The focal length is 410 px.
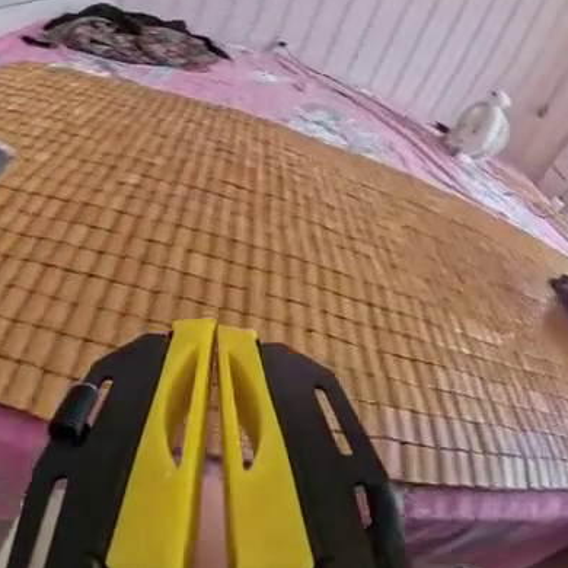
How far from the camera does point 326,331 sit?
1.688 feet

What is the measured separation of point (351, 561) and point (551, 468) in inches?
24.44

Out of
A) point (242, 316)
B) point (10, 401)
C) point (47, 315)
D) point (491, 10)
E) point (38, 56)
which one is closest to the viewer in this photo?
point (10, 401)

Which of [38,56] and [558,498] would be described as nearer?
[558,498]

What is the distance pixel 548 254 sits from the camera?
1244mm

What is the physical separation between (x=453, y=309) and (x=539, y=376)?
0.20 meters

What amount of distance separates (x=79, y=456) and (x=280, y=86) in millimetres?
1565

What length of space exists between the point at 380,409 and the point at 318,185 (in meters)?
0.52

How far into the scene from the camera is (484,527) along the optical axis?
0.46 m

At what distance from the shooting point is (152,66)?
3.734 feet

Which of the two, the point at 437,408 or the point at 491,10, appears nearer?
the point at 437,408

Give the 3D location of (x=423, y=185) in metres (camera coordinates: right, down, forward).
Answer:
(0.404, -0.284, 1.147)

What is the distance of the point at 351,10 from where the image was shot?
1912 mm

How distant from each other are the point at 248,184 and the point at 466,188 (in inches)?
37.18

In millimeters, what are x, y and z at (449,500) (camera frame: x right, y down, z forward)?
(199, 243, 416)

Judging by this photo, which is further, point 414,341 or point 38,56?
point 38,56

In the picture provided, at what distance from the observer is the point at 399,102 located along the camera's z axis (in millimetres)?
2216

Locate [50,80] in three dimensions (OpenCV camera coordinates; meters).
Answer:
(-0.547, -0.508, 0.825)

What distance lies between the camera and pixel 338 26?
196.9 cm

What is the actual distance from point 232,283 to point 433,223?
62.7 cm

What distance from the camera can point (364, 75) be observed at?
2140 mm

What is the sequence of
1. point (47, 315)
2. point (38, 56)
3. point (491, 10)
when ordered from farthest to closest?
point (491, 10)
point (38, 56)
point (47, 315)

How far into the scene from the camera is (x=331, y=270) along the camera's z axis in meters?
0.62
